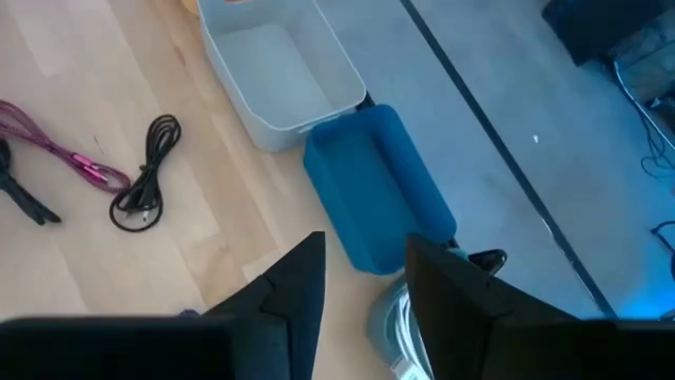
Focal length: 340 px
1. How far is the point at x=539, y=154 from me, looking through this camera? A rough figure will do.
1.8 meters.
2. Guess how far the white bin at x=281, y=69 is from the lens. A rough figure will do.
0.5 meters.
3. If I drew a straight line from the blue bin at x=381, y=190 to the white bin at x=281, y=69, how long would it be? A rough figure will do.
0.2 meters.
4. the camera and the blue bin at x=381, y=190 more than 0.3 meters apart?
Yes.
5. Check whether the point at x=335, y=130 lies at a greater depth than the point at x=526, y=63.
No.
